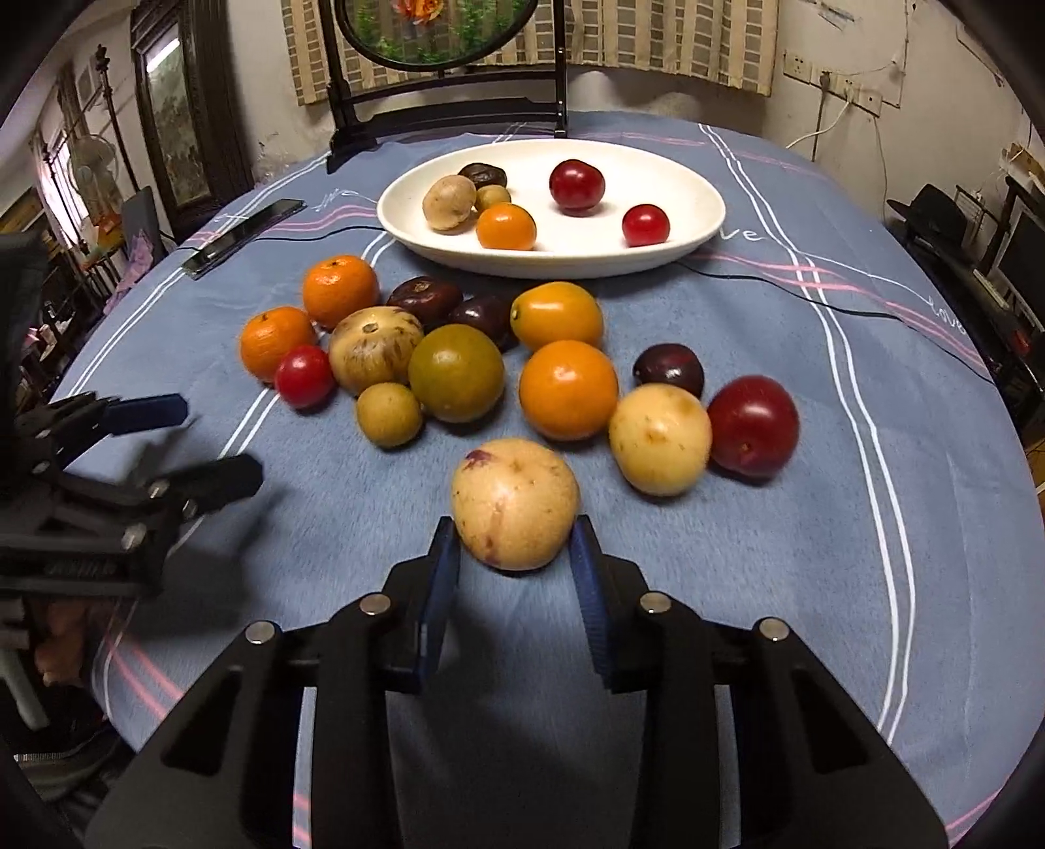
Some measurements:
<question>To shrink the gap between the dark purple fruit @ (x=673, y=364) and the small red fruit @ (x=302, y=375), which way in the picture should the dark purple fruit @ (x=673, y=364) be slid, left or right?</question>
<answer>left</answer>
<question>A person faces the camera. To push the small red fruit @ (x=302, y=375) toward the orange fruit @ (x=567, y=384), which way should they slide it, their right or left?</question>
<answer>left</answer>
